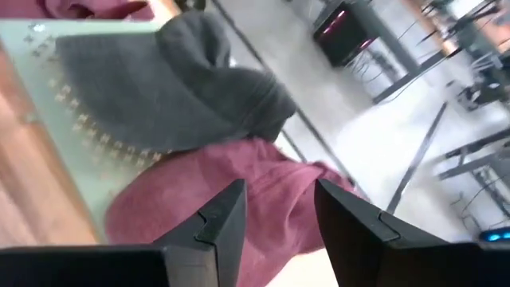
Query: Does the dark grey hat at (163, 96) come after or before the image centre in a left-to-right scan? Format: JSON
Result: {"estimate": "before"}
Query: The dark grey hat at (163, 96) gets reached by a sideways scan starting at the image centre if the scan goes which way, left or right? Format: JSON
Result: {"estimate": "left"}
